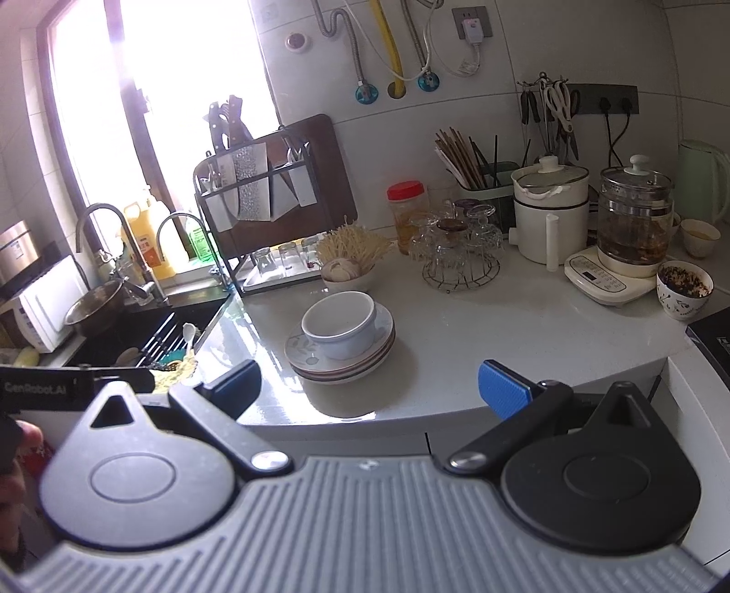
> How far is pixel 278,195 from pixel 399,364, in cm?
about 48.0 centimeters
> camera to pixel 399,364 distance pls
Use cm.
about 51.4 centimeters
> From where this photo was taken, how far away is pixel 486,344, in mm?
about 506 millimeters
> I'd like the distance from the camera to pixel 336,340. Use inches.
about 18.9 inches
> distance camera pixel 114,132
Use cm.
about 92.2 centimeters
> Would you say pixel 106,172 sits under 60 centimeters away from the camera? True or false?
false
